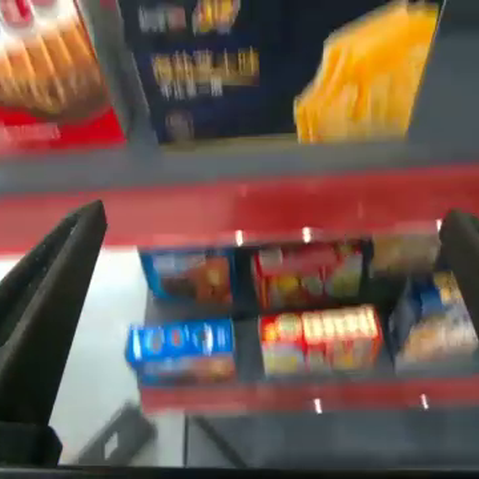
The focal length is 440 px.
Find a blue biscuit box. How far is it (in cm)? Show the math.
Position in the image: (182, 351)
Opposite edges: (127, 356), (234, 348)
Apparent size = √((234 - 127)² + (356 - 348)²) = 107 px
Physical size ≈ 12.7 cm
Depth = focal length · physical size / apparent size = 440 · 12.7 / 107 = 52.2 cm
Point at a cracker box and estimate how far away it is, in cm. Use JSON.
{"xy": [3, 51], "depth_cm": 22.7}
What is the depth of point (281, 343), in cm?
52.9
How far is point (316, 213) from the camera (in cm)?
26.0
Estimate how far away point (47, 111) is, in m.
0.26
